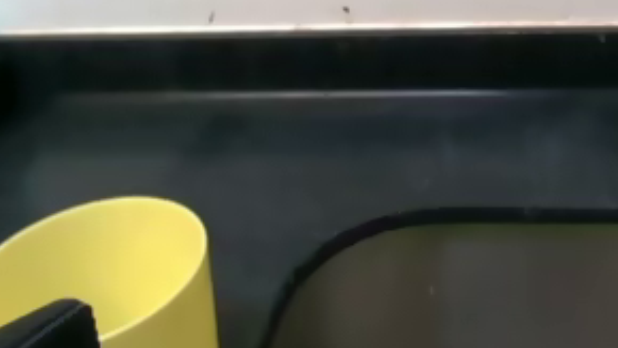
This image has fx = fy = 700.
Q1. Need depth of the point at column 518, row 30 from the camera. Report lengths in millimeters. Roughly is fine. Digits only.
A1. 456

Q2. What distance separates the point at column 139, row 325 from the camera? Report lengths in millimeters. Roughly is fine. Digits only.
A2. 229

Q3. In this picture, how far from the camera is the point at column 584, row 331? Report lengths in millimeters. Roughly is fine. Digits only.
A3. 340

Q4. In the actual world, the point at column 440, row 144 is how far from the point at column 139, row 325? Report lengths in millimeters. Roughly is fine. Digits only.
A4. 254

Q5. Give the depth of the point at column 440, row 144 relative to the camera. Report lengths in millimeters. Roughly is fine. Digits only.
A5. 436

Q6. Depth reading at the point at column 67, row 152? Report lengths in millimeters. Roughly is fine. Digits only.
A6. 500

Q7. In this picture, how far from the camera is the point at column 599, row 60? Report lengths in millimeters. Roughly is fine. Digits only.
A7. 451

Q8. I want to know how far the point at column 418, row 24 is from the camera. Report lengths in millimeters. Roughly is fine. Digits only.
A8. 482

